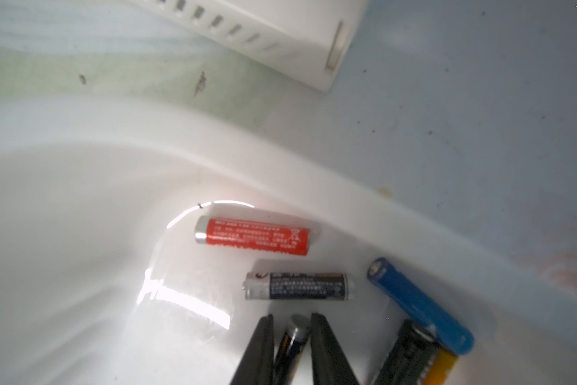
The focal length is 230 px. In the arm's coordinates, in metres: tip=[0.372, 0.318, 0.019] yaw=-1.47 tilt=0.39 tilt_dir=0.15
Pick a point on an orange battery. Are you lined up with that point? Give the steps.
Orange battery: at (446, 358)
Spot straight below the gripper: (287, 323)
Error right in the image ≈ 0.064 m
Error up in the image ≈ -0.011 m
Image right, in the arm's axes = (cos(yaw), sin(yaw)) = (cos(-1.47), sin(-1.47)) = (0.101, -0.995)
Image up, in the arm's axes = (-sin(yaw), cos(yaw)) = (0.995, 0.101)
Move = error right × image right + error up × image up = 0.064 × (0.101, -0.995) + (-0.011) × (0.995, 0.101) = (-0.004, -0.065) m
New position = tip + move = (0.372, 0.318) + (-0.004, -0.065) = (0.368, 0.253) m
Distance to move = √((-0.004)² + (-0.065)²) = 0.065 m
Lined up (within 0.02 m)? 0.065 ≥ 0.02, so no
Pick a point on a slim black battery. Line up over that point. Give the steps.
Slim black battery: at (410, 358)
Spot straight below the gripper: (287, 323)
Error right in the image ≈ 0.049 m
Error up in the image ≈ -0.009 m
Image right, in the arm's axes = (cos(yaw), sin(yaw)) = (cos(-1.47), sin(-1.47)) = (0.101, -0.995)
Image up, in the arm's axes = (-sin(yaw), cos(yaw)) = (0.995, 0.101)
Move = error right × image right + error up × image up = 0.049 × (0.101, -0.995) + (-0.009) × (0.995, 0.101) = (-0.004, -0.050) m
New position = tip + move = (0.372, 0.318) + (-0.004, -0.050) = (0.368, 0.268) m
Distance to move = √((-0.004)² + (-0.050)²) = 0.050 m
Lined up already (within 0.02 m)? 0.050 ≥ 0.02, so no
